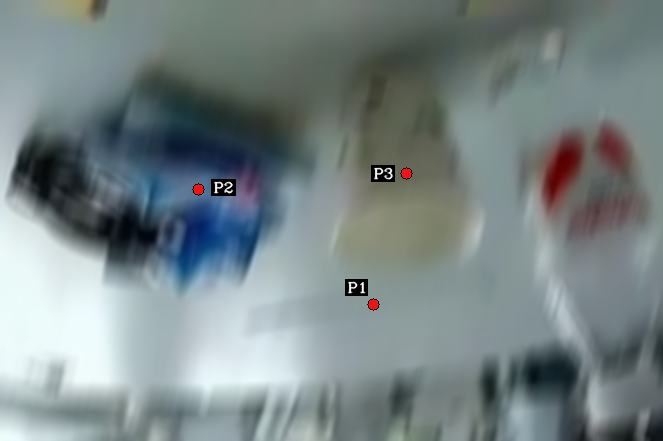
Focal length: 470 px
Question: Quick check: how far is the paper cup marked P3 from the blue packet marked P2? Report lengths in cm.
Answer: 11 centimetres

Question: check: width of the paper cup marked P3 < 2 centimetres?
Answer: no

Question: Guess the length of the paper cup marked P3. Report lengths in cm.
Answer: 10 centimetres

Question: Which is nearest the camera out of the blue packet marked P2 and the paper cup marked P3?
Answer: the paper cup

